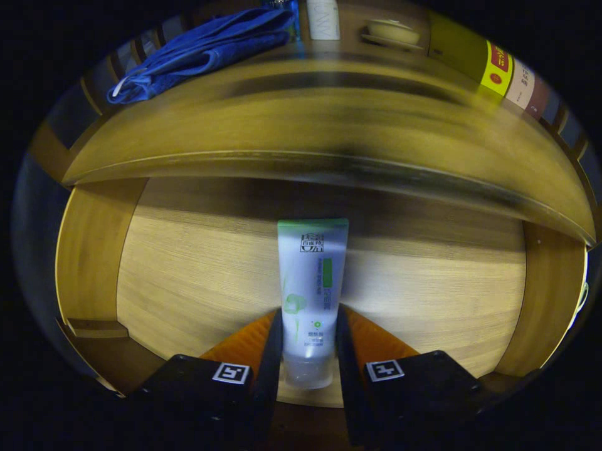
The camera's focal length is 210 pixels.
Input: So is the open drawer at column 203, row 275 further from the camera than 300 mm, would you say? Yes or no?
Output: No
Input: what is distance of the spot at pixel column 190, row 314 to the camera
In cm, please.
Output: Maybe 18.3 cm.
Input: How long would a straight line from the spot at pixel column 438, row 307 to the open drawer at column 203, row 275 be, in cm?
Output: roughly 24.1 cm
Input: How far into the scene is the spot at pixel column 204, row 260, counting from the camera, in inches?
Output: Estimated at 7.8 in.
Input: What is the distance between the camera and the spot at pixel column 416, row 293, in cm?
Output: 15.9 cm or so.
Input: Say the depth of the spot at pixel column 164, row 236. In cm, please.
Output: It's about 21.7 cm away.
